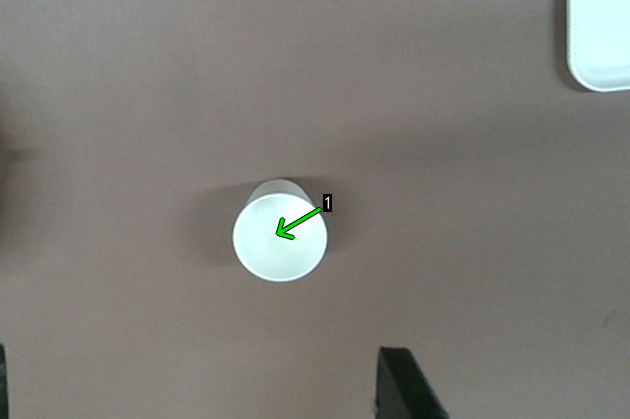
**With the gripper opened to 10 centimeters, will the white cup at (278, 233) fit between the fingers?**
Yes

